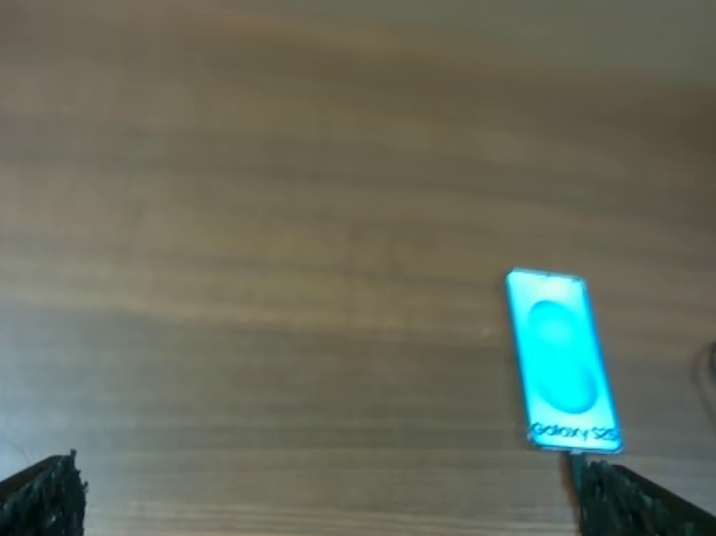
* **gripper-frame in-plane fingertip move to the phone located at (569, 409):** 16.4 centimeters right, then 16.8 centimeters down.
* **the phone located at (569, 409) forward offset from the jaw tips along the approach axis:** 23.9 centimeters.
